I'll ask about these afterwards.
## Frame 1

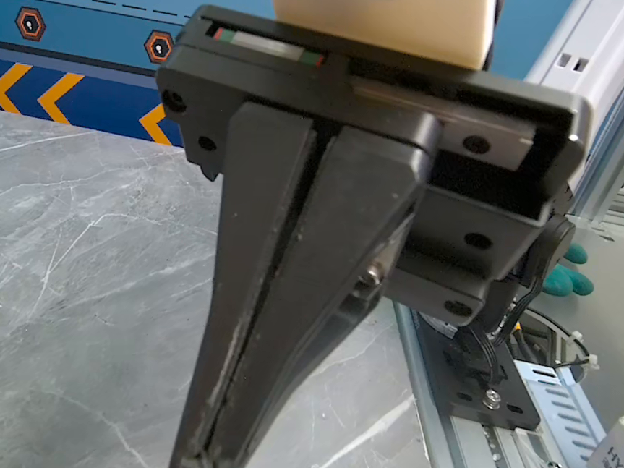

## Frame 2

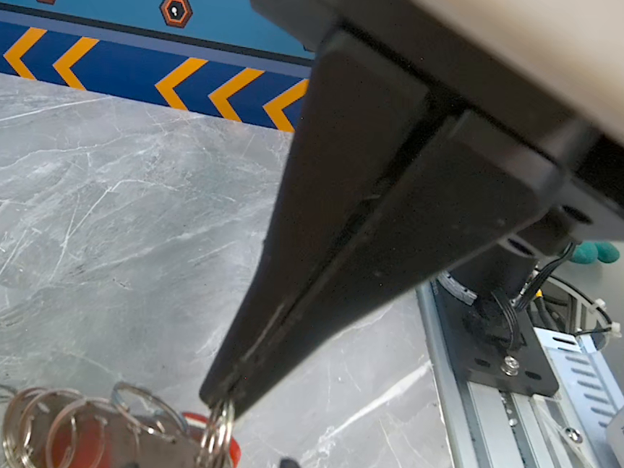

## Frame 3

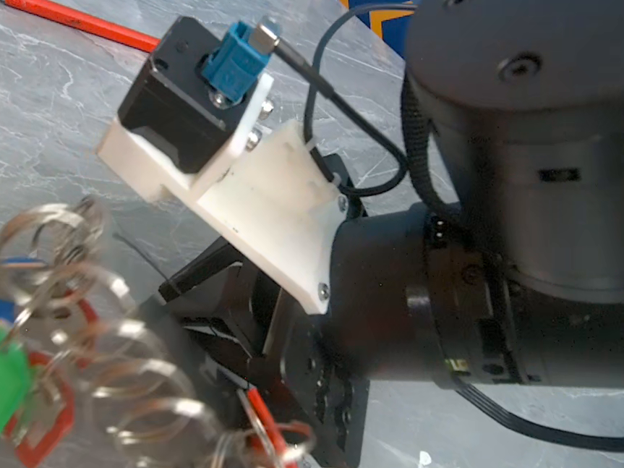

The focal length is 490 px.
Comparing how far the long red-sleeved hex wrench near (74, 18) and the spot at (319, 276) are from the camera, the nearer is the spot at (319, 276).
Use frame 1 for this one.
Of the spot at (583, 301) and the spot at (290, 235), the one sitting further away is the spot at (583, 301).
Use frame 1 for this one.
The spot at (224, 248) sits eleven centimetres from the camera.
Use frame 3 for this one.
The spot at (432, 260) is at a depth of seventeen centimetres.
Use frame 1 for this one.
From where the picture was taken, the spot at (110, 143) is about sixty centimetres away.
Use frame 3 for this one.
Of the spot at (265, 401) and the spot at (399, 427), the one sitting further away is the spot at (399, 427).
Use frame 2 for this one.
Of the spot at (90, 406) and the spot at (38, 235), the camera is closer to the spot at (90, 406).
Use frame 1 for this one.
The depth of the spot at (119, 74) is sixty-six centimetres.
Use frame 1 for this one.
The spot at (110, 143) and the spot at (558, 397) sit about fifty-three centimetres from each other.
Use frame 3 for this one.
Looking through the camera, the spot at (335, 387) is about eighteen centimetres away.
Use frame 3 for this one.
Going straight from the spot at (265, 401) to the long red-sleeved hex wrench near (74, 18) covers thirty-five centimetres.
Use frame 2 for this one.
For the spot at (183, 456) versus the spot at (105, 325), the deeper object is the spot at (105, 325).
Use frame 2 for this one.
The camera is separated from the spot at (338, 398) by thirty-three centimetres.
